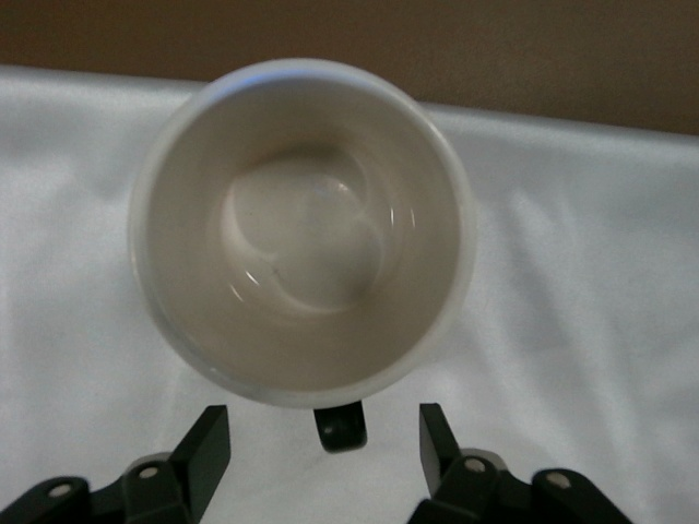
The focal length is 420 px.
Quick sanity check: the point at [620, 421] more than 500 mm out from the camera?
No

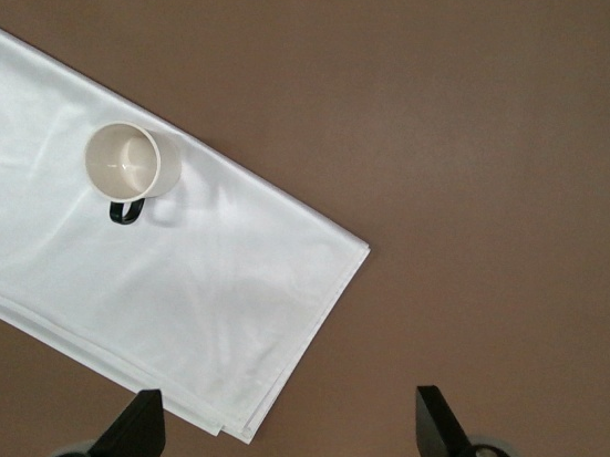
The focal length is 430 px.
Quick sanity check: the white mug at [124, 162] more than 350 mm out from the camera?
Yes

